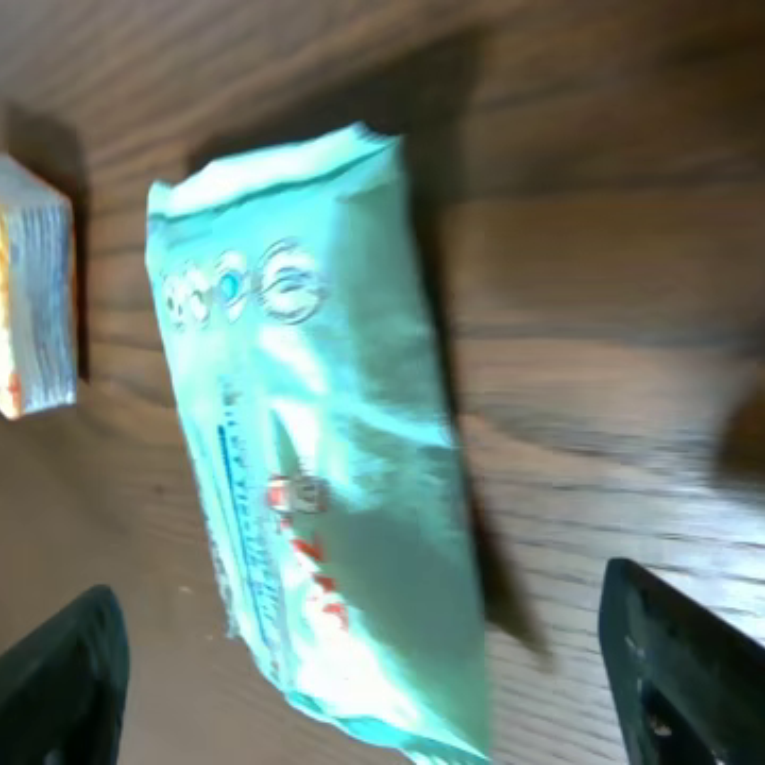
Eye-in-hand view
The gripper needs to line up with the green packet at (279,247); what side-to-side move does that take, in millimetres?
12 mm to the left
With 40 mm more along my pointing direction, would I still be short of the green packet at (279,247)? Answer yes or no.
yes
